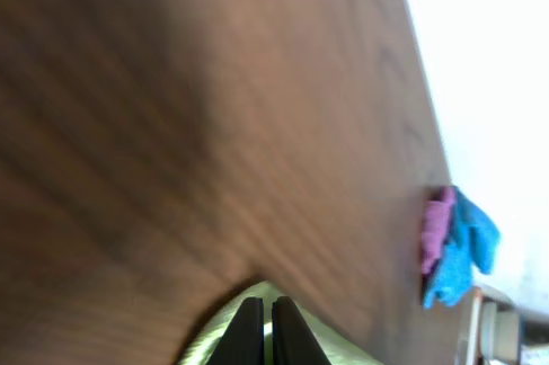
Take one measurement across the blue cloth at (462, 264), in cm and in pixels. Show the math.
Actual span ≈ 14.9 cm
Edges: (450, 306), (479, 209)
Apparent span = √((479 - 450)² + (306 - 209)²) = 101 px
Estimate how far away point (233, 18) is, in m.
0.16
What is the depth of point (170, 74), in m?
0.14
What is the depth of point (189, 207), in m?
0.15
